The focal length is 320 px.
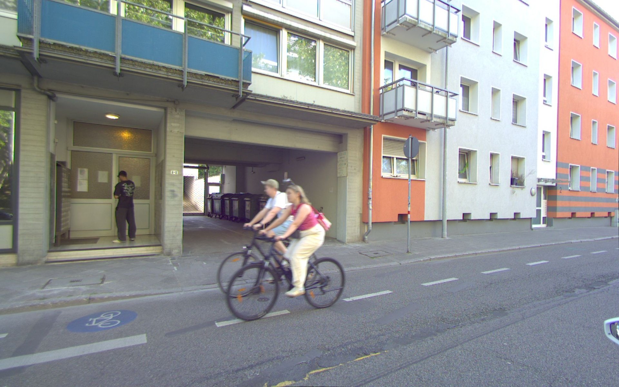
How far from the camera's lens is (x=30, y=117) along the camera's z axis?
6177mm

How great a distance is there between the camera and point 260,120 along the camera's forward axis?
28.8ft

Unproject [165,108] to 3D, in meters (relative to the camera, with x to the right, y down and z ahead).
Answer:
(-3.43, -1.96, 7.43)

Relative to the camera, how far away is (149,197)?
31.1ft

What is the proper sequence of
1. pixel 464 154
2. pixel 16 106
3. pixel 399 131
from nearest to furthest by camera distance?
1. pixel 16 106
2. pixel 399 131
3. pixel 464 154

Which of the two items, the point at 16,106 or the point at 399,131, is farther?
the point at 399,131

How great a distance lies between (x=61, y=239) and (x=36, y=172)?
83.6 inches

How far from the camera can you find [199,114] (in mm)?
8274

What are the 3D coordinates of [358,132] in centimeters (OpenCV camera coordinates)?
(150, -197, 1023)

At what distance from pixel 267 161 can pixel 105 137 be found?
23.4 ft

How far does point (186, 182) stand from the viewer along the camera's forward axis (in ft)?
111

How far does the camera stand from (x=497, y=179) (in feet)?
46.3

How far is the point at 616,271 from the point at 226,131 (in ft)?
32.2

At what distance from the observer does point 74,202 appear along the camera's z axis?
28.1 ft

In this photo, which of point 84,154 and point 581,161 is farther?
point 581,161

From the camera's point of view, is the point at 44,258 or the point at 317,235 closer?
the point at 317,235

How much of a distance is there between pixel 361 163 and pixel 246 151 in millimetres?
5658

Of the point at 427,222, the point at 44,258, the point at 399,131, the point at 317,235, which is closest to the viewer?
the point at 317,235

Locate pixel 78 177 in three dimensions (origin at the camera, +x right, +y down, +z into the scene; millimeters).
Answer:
(-6342, -486, 8626)

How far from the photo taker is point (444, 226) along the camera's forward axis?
41.3ft

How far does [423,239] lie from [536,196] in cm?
994

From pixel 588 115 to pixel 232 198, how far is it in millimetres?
21129

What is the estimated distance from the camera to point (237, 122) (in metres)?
8.80
